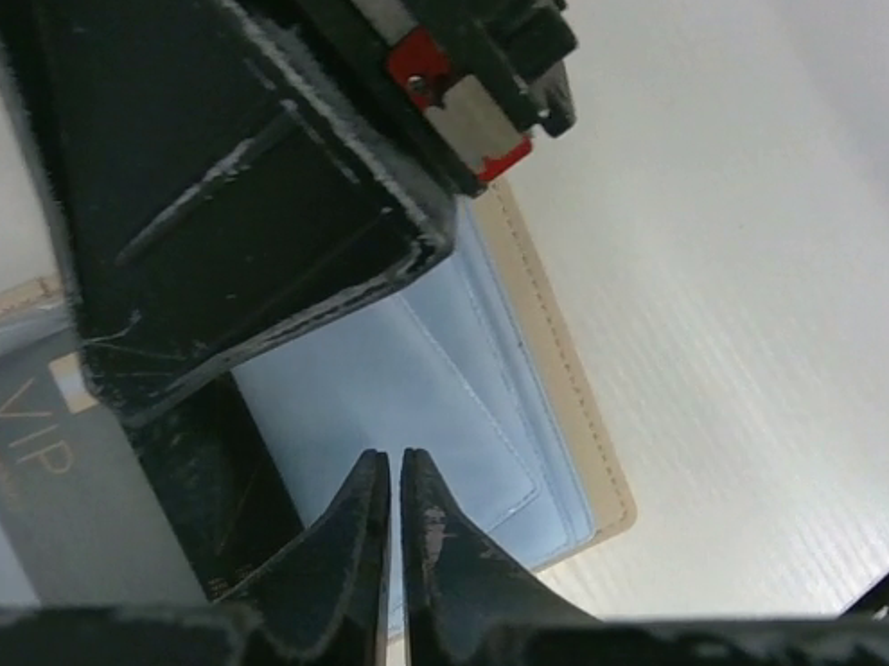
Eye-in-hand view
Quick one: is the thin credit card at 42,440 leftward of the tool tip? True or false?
true
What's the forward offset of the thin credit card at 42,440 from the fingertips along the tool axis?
Projected onto the approach axis, the distance from the fingertips to the thin credit card at 42,440 comes to 0.3 in.
